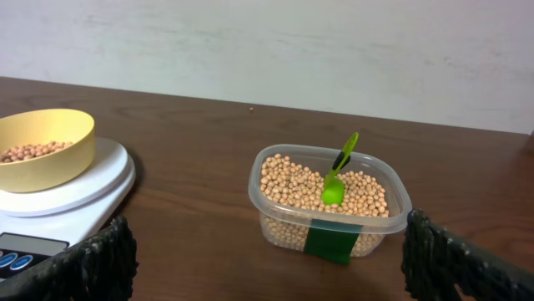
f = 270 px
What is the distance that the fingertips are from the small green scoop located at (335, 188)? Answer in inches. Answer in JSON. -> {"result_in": 8.4}
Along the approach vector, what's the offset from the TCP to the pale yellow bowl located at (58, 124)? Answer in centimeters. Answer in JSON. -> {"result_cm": 24.8}
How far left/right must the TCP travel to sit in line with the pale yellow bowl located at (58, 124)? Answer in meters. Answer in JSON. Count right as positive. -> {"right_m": -0.263}
